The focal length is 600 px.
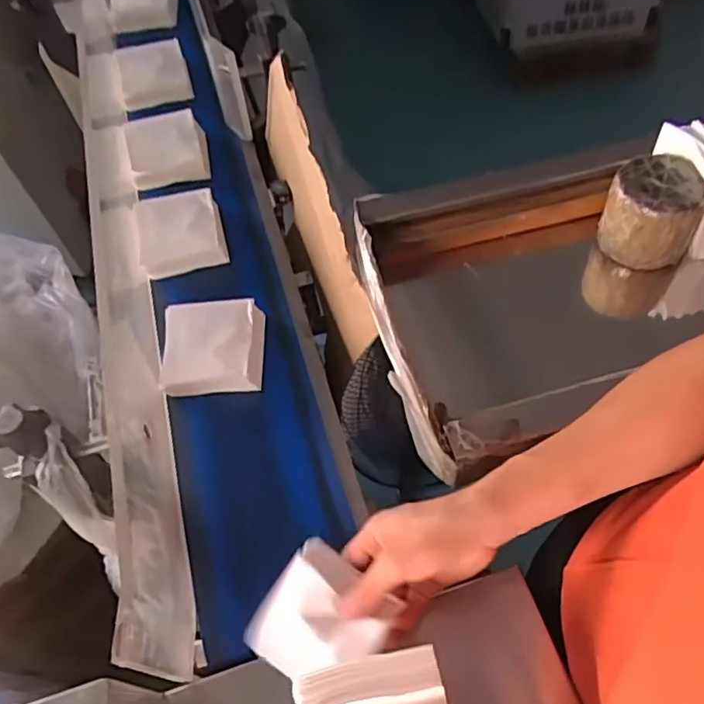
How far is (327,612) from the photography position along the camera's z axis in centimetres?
42.1

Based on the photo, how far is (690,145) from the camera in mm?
583

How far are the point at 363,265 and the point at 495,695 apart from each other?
43.7cm

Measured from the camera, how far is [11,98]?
1588mm

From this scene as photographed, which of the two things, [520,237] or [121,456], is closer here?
[121,456]

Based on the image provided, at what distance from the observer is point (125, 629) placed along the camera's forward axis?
0.375 meters

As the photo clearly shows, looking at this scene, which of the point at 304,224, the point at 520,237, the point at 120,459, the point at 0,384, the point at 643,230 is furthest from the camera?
the point at 0,384

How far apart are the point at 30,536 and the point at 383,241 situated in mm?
602

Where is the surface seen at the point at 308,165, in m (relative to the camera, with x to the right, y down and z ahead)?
(-0.042, -0.197, 0.704)

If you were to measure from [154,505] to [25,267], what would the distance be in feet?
2.291

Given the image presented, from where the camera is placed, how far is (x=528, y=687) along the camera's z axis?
20.32 inches

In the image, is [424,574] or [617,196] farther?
[617,196]

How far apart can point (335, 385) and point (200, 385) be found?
0.177m

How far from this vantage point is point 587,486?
0.394 m

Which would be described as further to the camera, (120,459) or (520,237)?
(520,237)

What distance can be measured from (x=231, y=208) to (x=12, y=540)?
1.661 feet

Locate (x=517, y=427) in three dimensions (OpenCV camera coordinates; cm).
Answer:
(13.1, 6.1, 45.4)

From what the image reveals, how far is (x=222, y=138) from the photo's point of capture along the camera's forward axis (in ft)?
3.032

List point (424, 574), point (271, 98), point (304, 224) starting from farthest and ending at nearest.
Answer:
point (271, 98)
point (304, 224)
point (424, 574)

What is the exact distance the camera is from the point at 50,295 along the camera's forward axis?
94.8 cm

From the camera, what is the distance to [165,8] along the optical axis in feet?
3.591

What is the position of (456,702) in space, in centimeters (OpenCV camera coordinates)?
(9.9, 33.4, 51.6)

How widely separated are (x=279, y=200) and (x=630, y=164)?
0.416 metres
